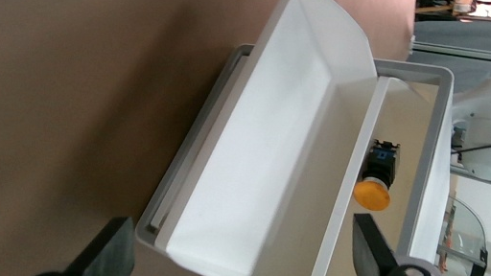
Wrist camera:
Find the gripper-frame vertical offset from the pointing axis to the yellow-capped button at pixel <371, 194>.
down by 2.9 in
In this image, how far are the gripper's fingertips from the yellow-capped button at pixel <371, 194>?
10.1 in
